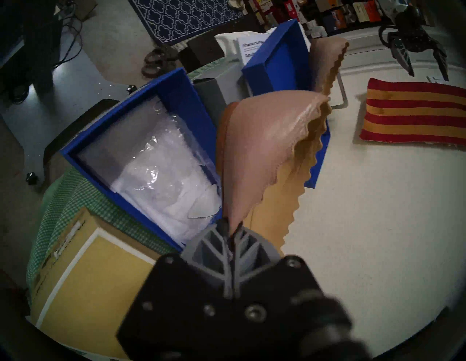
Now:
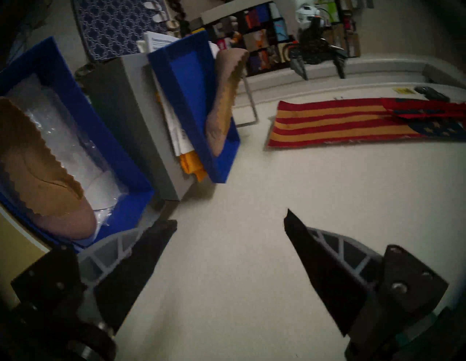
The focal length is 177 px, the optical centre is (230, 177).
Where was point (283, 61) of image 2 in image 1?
[361, 21]
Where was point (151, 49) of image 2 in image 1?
[244, 58]
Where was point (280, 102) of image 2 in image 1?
[370, 79]
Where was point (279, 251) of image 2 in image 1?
[367, 271]
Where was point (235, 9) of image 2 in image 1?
out of view
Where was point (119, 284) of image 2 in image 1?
on the gripper
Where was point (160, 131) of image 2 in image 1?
hidden
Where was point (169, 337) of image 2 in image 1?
hidden
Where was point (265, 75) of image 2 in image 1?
[343, 36]
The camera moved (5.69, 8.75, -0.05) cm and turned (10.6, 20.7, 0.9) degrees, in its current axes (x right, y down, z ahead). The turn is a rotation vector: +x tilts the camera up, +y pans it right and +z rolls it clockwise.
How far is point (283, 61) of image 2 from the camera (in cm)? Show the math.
In image 1: (361, 21)
Lens distortion: too large to triangulate
Depth by eye ≈ 181.3 cm
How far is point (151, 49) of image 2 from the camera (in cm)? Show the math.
In image 1: (244, 58)
Lens distortion: too large to triangulate
Depth by eye ≈ 25.9 cm
